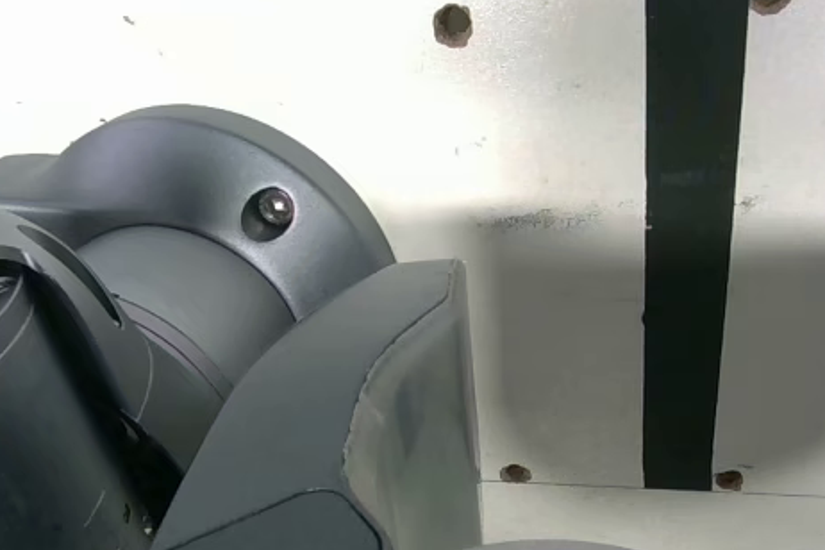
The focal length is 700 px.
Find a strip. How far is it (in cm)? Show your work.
Position in the image: (690, 224)
Endpoints: (645, 208), (732, 214)
Size in pixels = √((732 − 645)² + (214 − 208)²) = 87 px
Actual size ≈ 2.0 cm
Distance from the camera = focal length × actual size / size in pixels = 700 × 2.0 / 87 = 16.1 cm
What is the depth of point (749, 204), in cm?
16.1
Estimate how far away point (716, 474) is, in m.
0.208
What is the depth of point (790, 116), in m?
0.148
